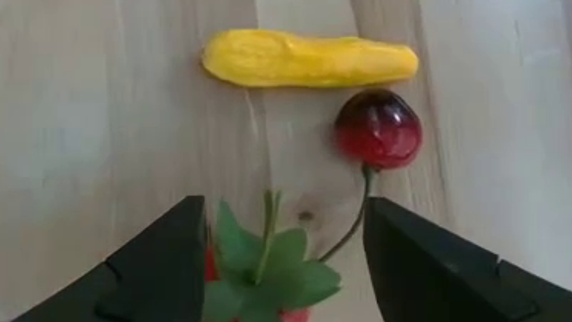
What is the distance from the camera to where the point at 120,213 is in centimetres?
13.2

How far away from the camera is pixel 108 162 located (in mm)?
131

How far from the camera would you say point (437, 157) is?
0.161 m

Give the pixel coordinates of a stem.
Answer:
[366,191]

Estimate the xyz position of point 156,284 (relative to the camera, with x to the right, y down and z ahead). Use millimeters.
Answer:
(-18, 17, 67)

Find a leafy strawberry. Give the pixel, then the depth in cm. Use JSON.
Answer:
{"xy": [252, 310], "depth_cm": 11.4}

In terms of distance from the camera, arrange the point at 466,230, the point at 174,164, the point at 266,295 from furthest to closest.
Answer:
the point at 466,230
the point at 174,164
the point at 266,295

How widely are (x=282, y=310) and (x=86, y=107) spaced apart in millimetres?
73

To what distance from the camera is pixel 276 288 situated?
0.117 metres

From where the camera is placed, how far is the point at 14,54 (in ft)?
0.412

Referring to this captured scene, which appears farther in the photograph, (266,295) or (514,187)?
(514,187)

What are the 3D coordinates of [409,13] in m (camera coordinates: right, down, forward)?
(0.040, -0.048, 0.161)

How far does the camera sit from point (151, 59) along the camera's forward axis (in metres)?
0.136

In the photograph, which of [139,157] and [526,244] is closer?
[139,157]

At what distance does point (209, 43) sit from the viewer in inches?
5.25

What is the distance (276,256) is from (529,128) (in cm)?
10.3

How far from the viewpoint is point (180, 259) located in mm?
78

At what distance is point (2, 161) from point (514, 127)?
0.156 meters

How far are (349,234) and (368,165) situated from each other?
21 mm
